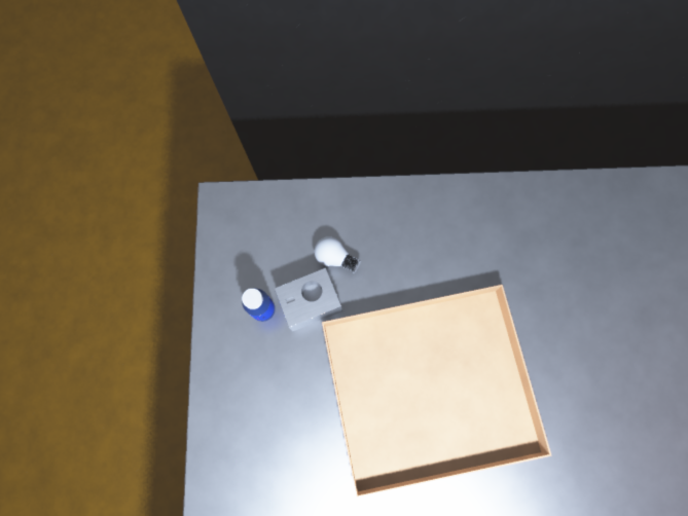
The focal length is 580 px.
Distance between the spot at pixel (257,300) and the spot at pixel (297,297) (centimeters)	7.8 centimeters
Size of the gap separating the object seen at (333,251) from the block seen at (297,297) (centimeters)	1.0 centimeters
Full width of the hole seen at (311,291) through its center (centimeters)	3.5 centimeters
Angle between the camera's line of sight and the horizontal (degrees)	76 degrees
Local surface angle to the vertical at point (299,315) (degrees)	89 degrees
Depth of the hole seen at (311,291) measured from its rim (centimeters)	3.5 centimeters
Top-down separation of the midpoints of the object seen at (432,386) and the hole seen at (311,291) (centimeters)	24.4 centimeters
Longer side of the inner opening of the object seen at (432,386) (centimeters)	29.8 centimeters
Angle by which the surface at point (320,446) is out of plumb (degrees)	90 degrees
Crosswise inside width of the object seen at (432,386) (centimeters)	26.5 centimeters
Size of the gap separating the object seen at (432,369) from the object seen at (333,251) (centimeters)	7.4 centimeters
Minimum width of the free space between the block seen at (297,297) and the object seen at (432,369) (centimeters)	1.1 centimeters
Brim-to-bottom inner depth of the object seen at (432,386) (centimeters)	4.3 centimeters
